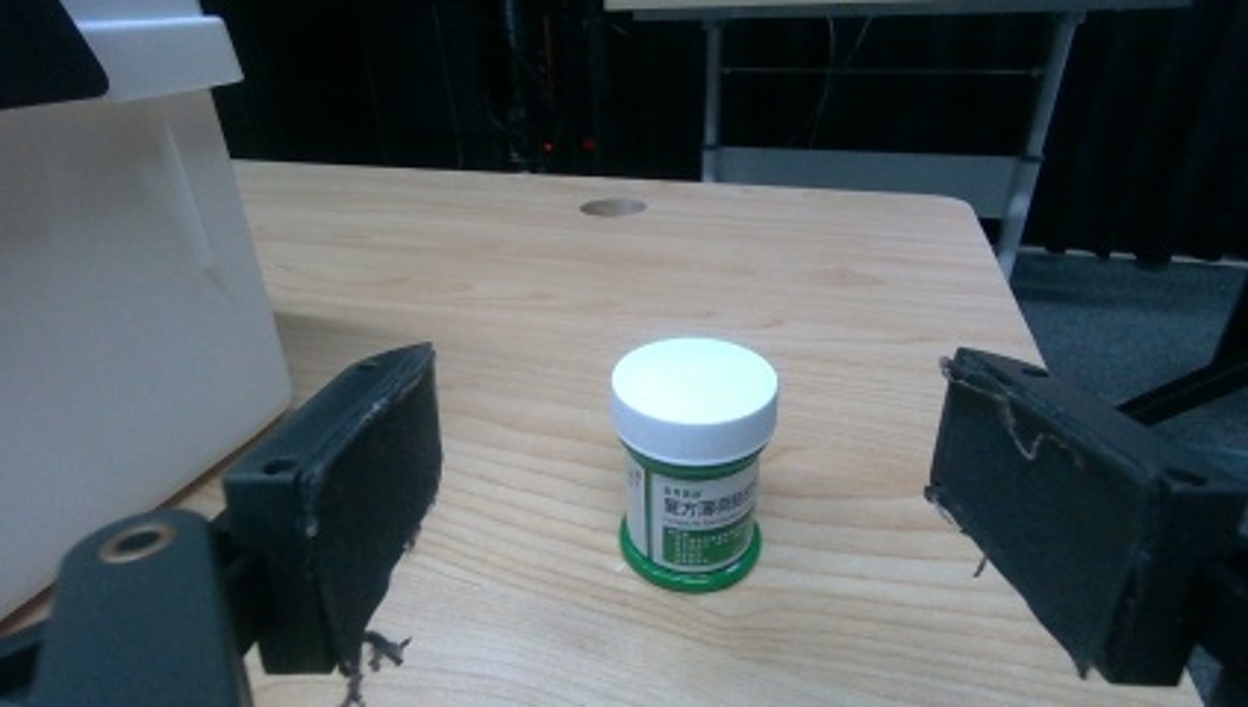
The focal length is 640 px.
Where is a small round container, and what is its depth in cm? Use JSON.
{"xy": [696, 387], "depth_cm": 15.4}
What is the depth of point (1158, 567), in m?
0.061
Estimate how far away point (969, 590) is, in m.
0.165
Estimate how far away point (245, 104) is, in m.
2.034
